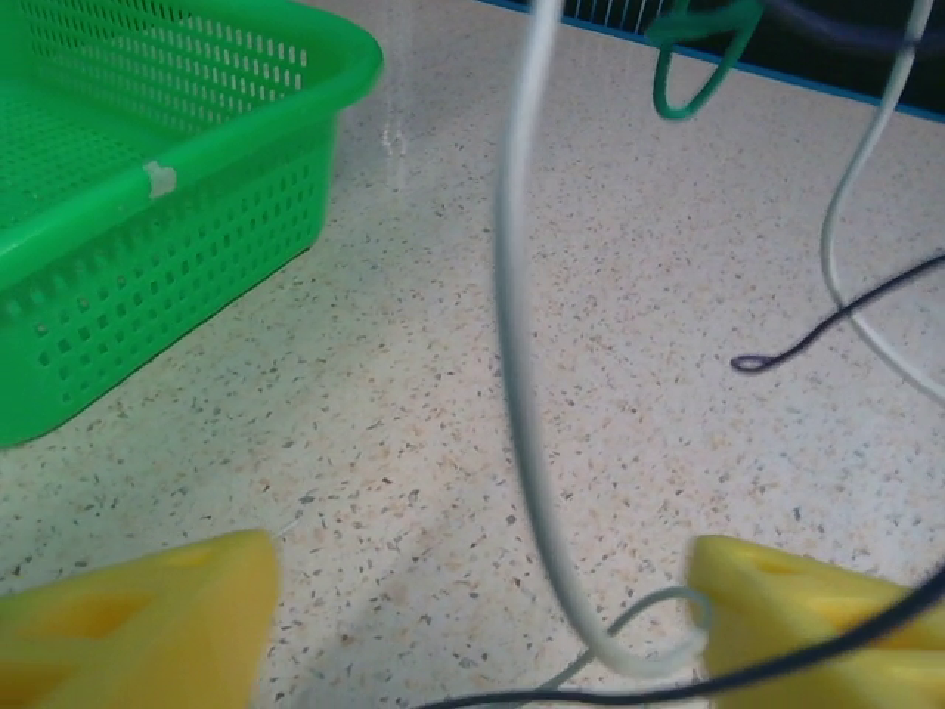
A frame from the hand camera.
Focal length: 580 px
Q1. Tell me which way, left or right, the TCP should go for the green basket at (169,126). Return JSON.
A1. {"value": "left"}

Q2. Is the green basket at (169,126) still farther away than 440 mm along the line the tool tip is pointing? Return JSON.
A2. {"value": false}

